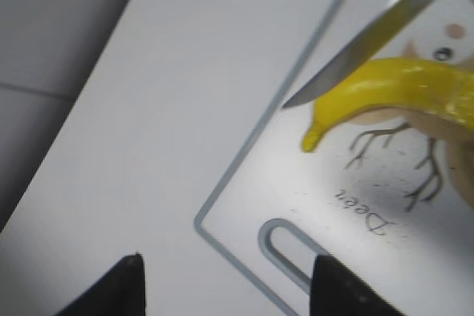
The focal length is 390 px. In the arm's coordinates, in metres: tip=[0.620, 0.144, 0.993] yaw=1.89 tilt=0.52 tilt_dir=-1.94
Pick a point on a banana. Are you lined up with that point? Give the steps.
Banana: at (418, 84)
Where the gripper would land: (332, 212)
Offset right in the picture ≈ 0.058 m
Offset up in the picture ≈ 0.093 m
Picture right, in the arm's axes = (cos(yaw), sin(yaw)) = (cos(1.89), sin(1.89)) = (-0.314, 0.949)
Picture up, in the arm's axes = (-sin(yaw), cos(yaw)) = (-0.949, -0.314)
Move = offset right × picture right + offset up × picture up = 0.058 × (-0.314, 0.949) + 0.093 × (-0.949, -0.314) = (-0.106, 0.026) m
New position = tip + move = (0.620, 0.144) + (-0.106, 0.026) = (0.514, 0.170) m
Distance to move = √((-0.106)² + 0.026²) = 0.109 m
Lined up (within 0.02 m)? 0.109 ≥ 0.02, so no
